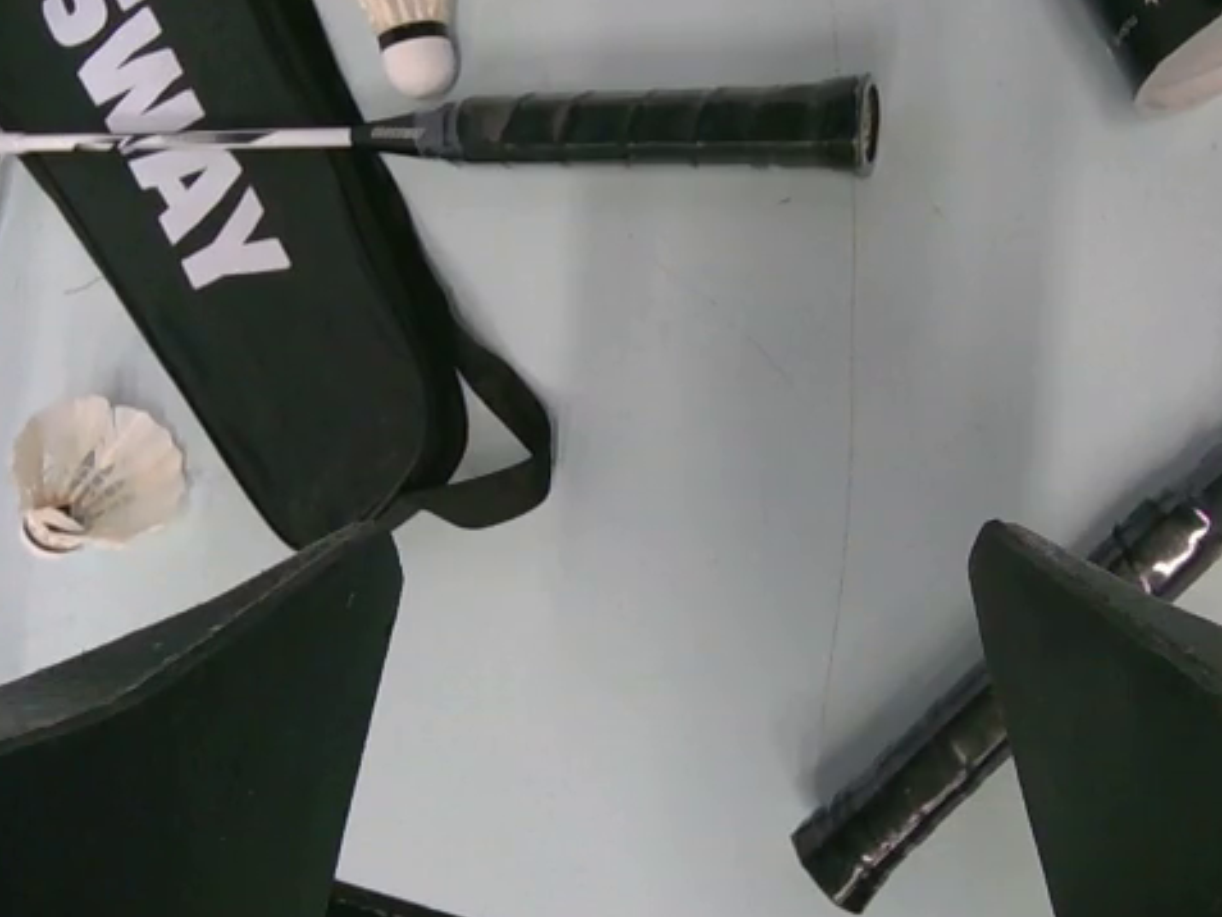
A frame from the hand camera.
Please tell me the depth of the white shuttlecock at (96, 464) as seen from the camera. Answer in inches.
Close to 16.8 in.
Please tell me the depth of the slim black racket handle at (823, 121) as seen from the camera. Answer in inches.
Close to 12.0 in.
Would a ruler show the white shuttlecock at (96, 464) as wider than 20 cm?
No.
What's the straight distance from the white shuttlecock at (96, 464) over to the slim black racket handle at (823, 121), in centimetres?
roughly 33.8 cm
